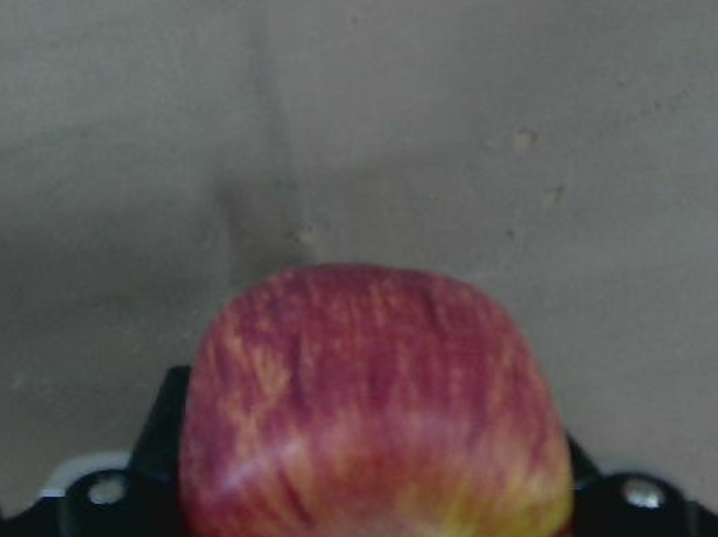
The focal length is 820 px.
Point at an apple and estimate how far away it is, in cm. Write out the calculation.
Pixel: (373, 427)
Edge pixels: (184, 416), (557, 416)
Size in pixels = 557 - 184 = 373 px
Physical size ≈ 5.1 cm
Depth = focal length * physical size / size in pixels = 820 * 5.1 / 373 = 11.2 cm
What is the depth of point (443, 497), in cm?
10.2
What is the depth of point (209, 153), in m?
0.179
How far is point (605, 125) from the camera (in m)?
0.178
